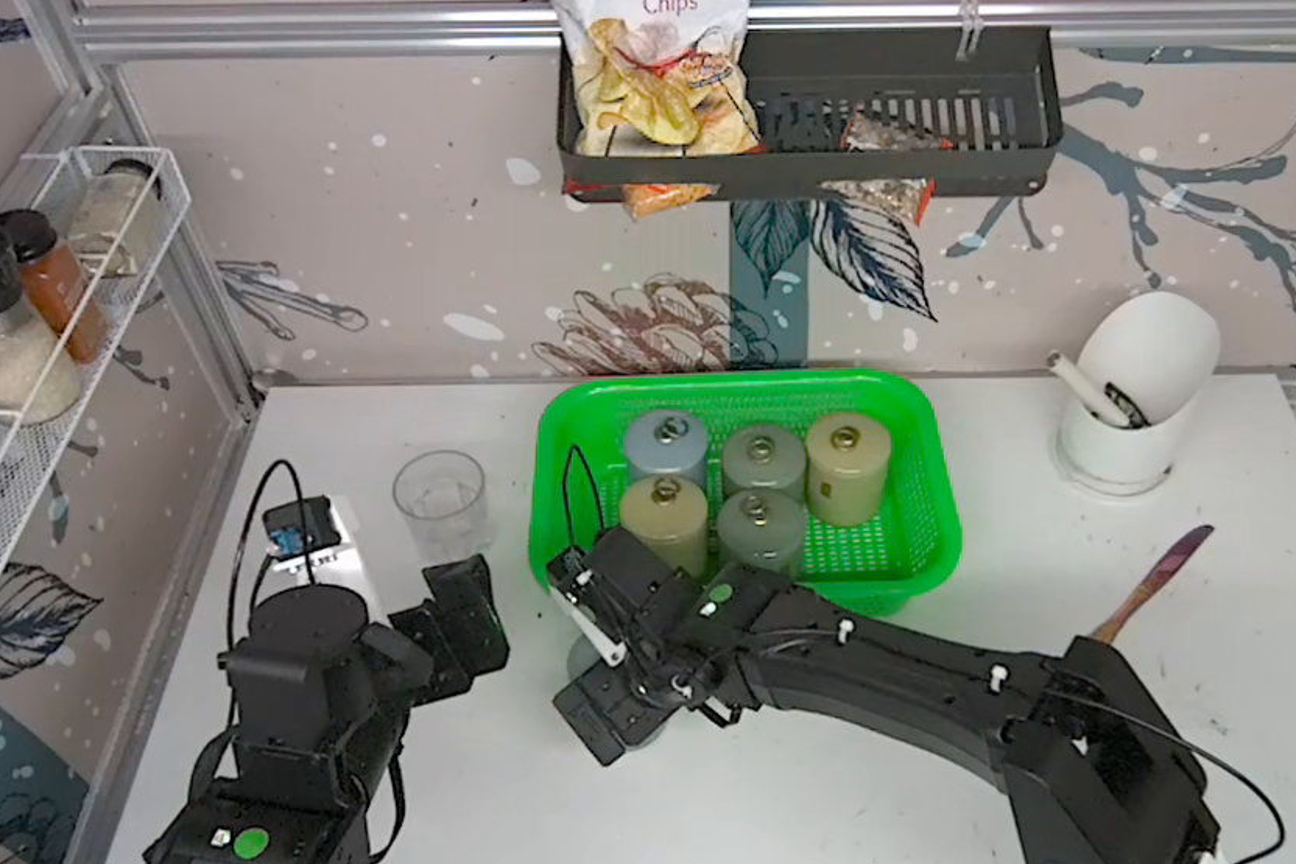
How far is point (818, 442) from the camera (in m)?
1.052
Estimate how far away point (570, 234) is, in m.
1.151
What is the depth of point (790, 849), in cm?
90.1
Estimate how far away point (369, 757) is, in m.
0.602
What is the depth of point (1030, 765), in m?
0.537
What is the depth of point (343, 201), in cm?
111.6
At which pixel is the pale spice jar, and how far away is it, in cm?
(108, 204), 87.5 cm
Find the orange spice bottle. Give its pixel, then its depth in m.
(52, 279), 0.763 m
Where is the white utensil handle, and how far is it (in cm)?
(1098, 402), 106.1 cm
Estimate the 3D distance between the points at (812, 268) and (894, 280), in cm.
9.0
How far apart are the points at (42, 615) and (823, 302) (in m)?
0.782
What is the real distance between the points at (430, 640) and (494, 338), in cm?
62.2
